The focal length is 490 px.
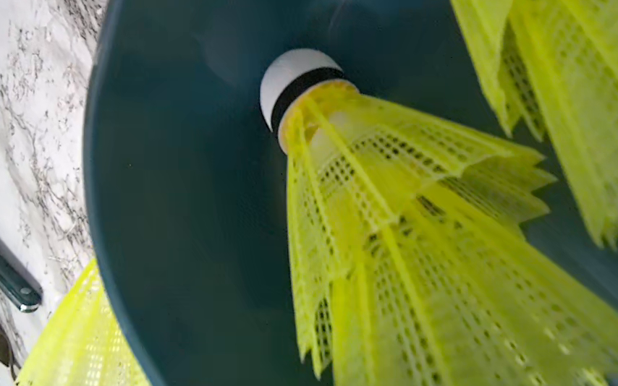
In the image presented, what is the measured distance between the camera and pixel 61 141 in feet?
0.90

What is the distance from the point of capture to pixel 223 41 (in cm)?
13.2

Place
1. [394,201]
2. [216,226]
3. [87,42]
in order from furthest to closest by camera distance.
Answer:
[87,42], [216,226], [394,201]

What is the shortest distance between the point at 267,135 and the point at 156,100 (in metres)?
0.04

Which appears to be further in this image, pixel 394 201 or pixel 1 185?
pixel 1 185

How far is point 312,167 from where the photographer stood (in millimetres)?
114

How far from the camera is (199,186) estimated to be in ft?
0.47

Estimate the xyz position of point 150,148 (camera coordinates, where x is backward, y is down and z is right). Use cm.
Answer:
(-13.3, -1.2, -4.2)

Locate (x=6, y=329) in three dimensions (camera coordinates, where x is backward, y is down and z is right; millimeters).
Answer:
(-364, 88, -212)

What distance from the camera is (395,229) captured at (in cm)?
9.4

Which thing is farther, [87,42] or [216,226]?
[87,42]

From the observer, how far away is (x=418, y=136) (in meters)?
0.10

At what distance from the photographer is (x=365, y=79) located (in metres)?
0.14

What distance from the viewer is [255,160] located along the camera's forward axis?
0.517 feet

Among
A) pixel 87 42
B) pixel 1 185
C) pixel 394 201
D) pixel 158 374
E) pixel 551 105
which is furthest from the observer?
pixel 1 185

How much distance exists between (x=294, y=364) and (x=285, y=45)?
0.08 m

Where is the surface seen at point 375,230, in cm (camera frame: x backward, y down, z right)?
(-9.4, 0.6, 1.3)

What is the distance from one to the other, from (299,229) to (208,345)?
39 mm

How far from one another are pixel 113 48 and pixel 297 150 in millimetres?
49

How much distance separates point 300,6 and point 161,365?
0.10 m

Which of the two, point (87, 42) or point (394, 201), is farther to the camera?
point (87, 42)

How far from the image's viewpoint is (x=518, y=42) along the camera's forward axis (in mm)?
76

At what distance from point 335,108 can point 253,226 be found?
5.1cm
